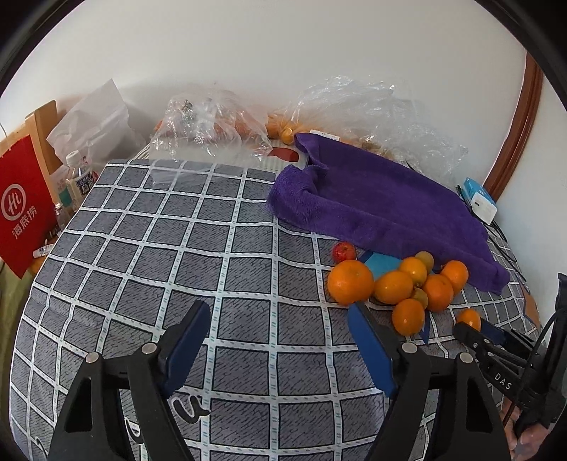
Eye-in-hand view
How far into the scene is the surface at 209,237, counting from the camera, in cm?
about 19.8 cm
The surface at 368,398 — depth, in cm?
about 11.9 cm
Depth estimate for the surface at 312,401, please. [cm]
about 11.6 cm
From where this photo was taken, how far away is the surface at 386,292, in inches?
about 6.7 in
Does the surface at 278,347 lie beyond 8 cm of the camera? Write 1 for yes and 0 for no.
1
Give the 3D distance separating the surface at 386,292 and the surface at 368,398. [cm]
about 9.0 cm
